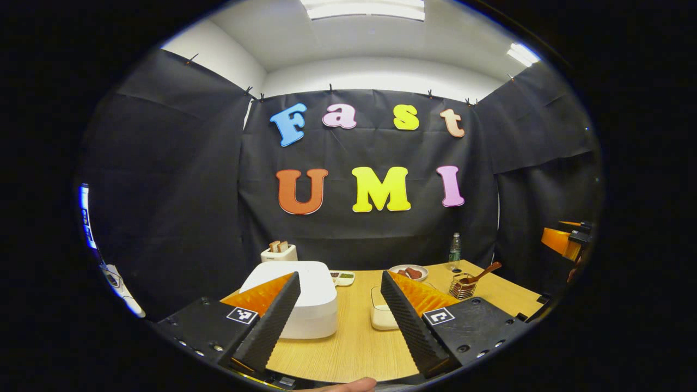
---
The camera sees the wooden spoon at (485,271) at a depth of 35.1cm.
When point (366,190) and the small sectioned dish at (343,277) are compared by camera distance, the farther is point (366,190).
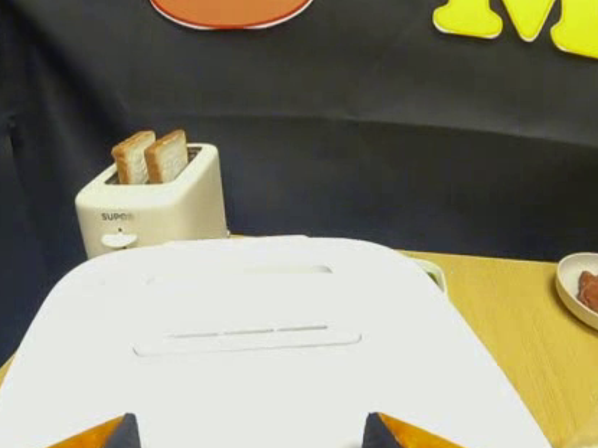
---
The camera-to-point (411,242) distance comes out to 73.5cm.
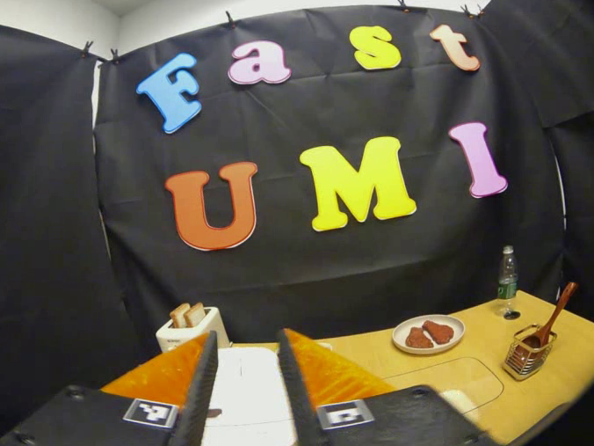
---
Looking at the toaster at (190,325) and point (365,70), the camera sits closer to the toaster at (190,325).
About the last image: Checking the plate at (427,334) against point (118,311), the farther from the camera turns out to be point (118,311).
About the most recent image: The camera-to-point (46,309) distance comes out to 53.0cm.
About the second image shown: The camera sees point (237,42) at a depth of 61.3cm.
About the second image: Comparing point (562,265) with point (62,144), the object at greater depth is point (62,144).
